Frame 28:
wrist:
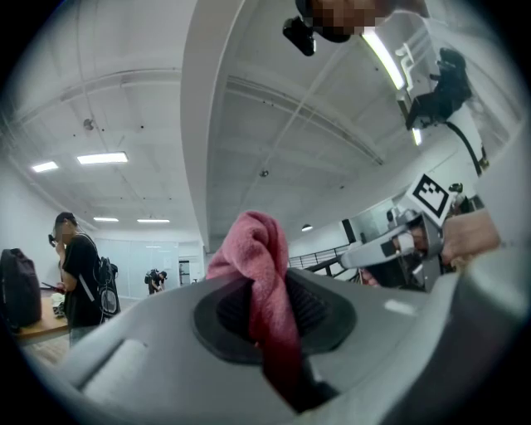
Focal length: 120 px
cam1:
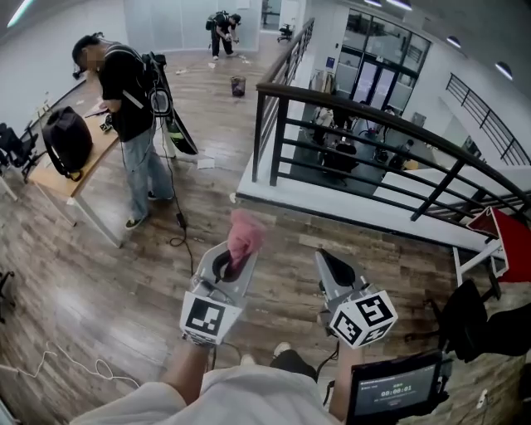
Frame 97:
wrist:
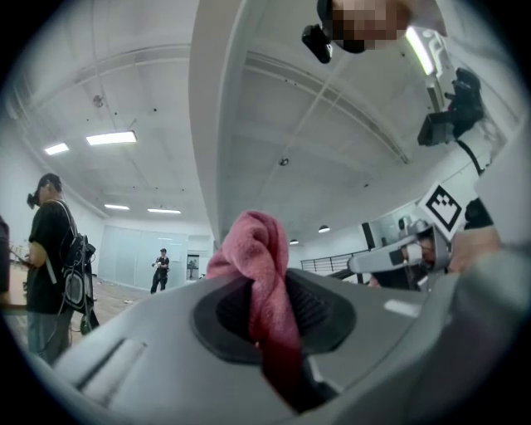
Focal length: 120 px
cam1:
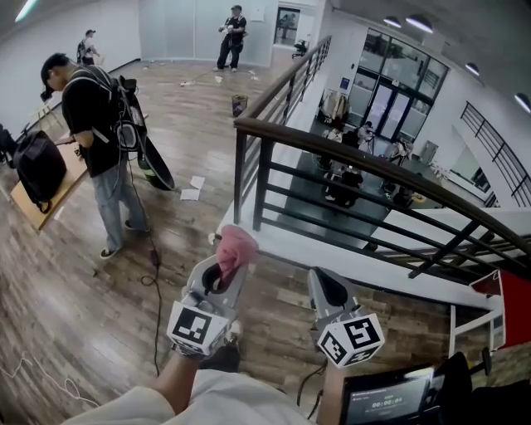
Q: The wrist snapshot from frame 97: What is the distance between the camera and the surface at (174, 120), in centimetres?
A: 181 cm.
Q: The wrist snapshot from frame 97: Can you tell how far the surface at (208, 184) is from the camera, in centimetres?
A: 148 cm.
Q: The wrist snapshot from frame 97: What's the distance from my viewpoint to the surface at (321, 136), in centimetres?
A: 245 cm.
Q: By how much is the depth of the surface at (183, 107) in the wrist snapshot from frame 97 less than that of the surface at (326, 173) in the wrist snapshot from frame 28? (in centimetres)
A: 259 cm.
